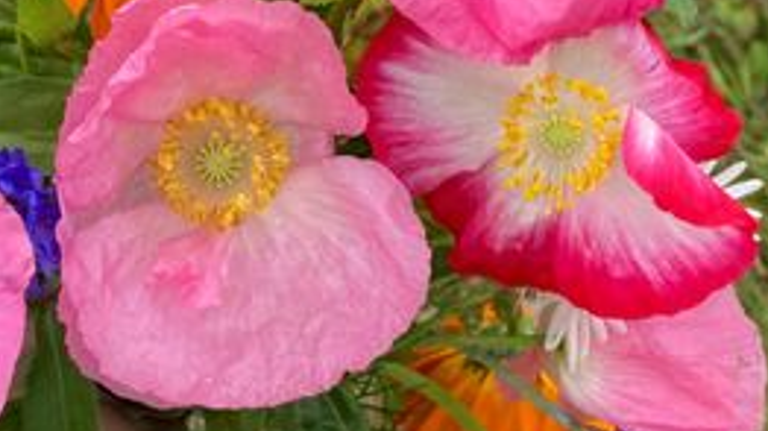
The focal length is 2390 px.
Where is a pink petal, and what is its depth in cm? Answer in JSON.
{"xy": [247, 291], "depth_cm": 40.5}
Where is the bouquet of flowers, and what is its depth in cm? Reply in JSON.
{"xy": [212, 68], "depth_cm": 39.3}
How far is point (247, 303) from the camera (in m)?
0.404
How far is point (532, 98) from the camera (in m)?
0.394
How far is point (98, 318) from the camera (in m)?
0.389
